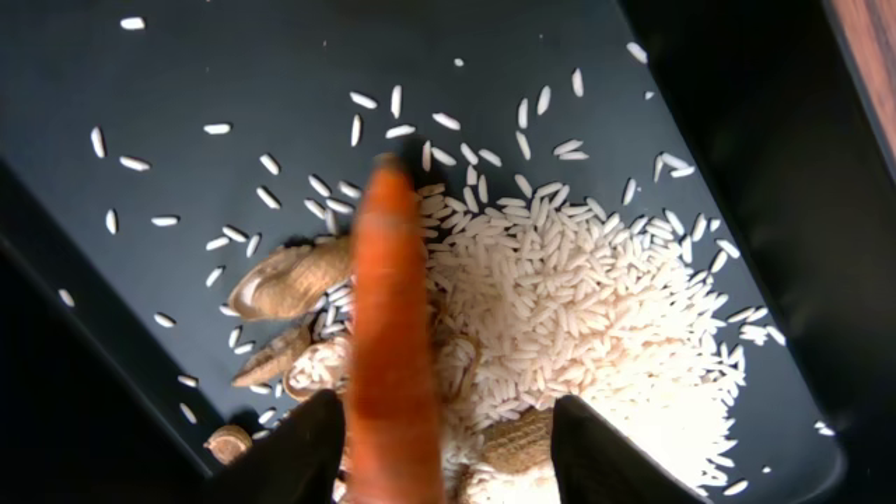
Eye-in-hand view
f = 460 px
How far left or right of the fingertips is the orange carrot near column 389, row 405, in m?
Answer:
0.012 to the left
